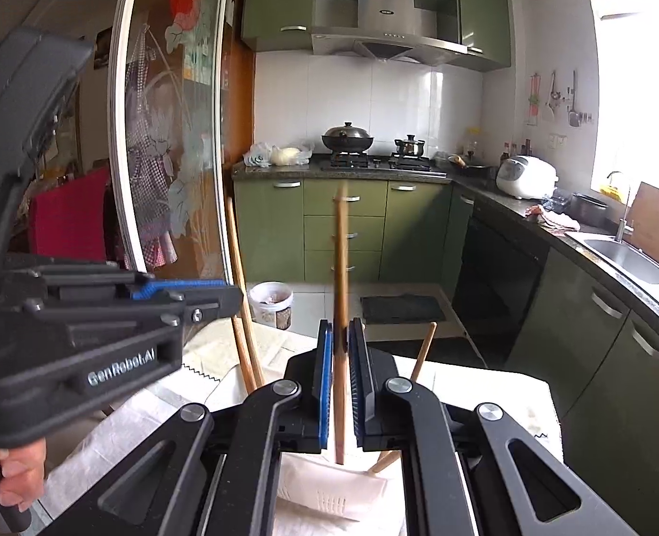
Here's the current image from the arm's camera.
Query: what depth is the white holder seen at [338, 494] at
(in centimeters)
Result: About 17.3 centimeters.
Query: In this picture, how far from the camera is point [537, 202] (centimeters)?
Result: About 114.2 centimeters.
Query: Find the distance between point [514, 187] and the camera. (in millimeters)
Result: About 1184 millimeters.
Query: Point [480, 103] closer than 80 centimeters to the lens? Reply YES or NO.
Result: NO.
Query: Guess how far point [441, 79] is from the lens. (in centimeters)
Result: About 174.5 centimeters.
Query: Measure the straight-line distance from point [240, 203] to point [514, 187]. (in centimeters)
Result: About 148.2 centimeters.
